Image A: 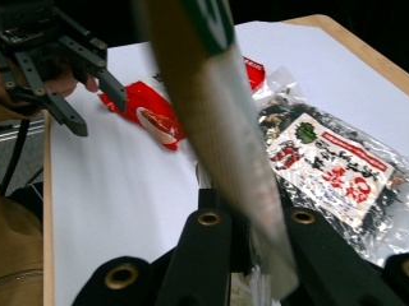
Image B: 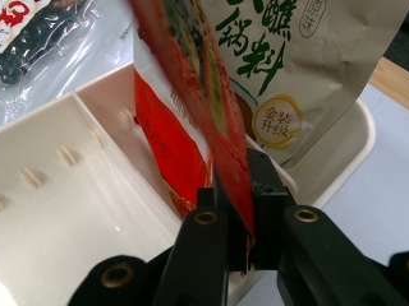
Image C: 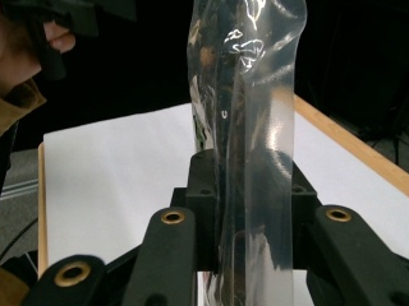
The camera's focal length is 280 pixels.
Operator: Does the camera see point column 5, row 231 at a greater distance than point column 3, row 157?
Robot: yep
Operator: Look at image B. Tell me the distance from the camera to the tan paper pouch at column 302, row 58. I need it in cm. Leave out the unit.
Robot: 12.4
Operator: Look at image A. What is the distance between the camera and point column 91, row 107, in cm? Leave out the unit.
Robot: 40.4
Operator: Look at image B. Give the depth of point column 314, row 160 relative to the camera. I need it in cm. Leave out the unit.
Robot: 13.6
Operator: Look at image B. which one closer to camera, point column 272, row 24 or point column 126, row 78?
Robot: point column 272, row 24
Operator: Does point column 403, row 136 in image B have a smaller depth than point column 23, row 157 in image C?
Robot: yep
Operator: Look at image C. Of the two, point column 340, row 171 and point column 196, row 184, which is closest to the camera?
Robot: point column 196, row 184
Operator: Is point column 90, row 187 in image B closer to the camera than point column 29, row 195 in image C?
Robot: yep
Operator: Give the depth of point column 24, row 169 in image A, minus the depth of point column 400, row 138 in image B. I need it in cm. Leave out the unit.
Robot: 94.2
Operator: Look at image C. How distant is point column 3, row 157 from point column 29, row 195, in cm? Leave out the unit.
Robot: 98.6
